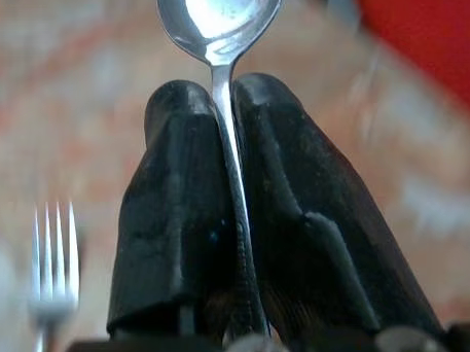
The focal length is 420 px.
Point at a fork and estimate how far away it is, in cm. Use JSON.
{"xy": [55, 281], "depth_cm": 19.0}
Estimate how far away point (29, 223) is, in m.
0.22
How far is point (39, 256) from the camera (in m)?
0.20
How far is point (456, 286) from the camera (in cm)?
17.2
